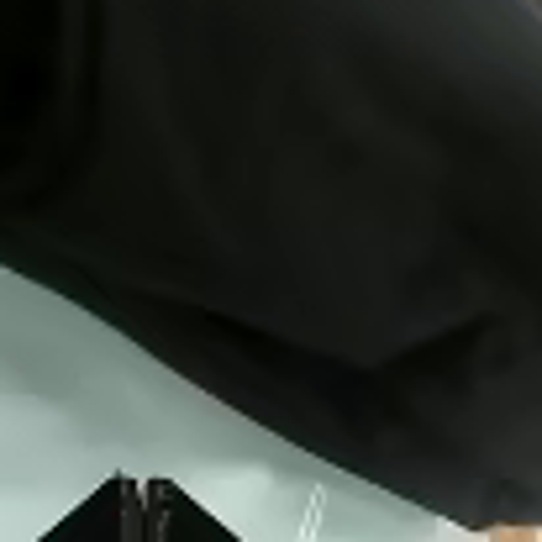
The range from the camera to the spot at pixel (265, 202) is 35.7 centimeters.
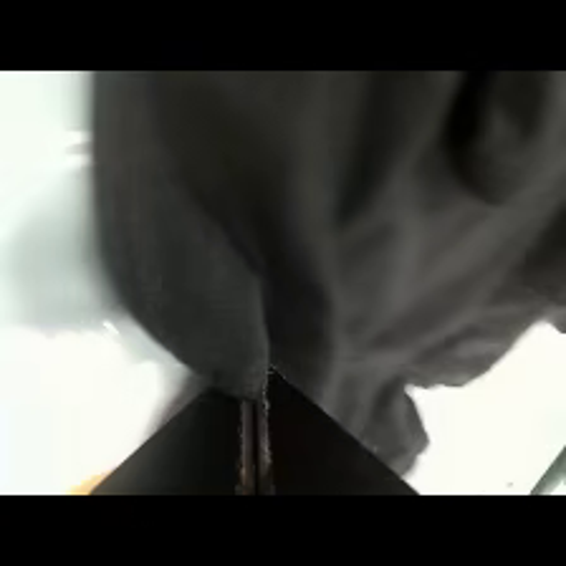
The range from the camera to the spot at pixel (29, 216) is 12.6 centimeters.
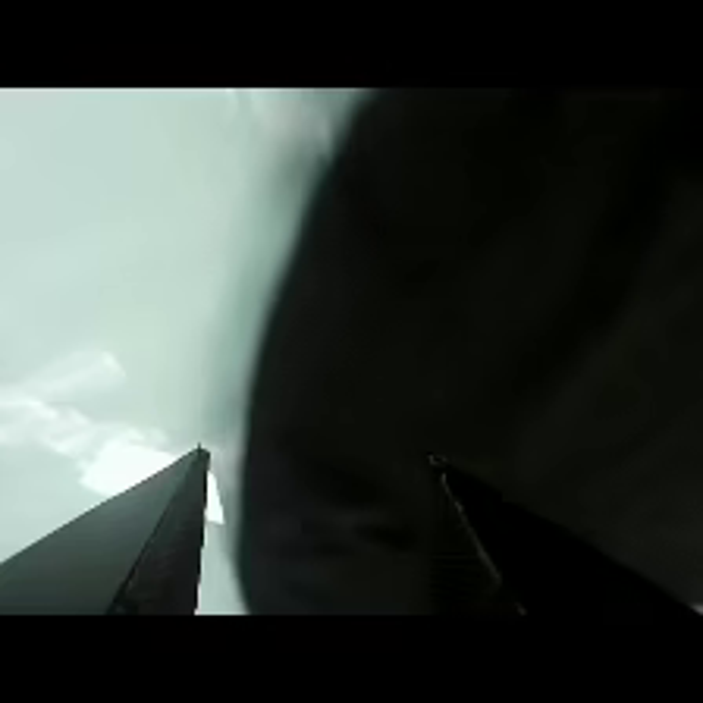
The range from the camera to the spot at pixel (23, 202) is 18.9 centimeters.
